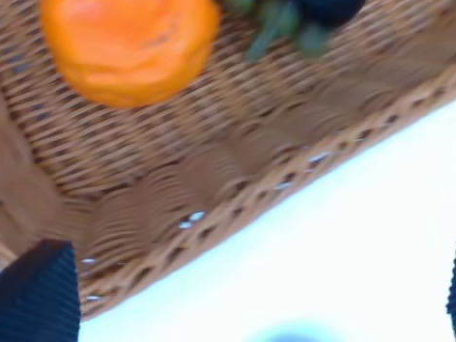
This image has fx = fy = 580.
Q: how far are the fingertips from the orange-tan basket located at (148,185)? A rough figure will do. 6 inches
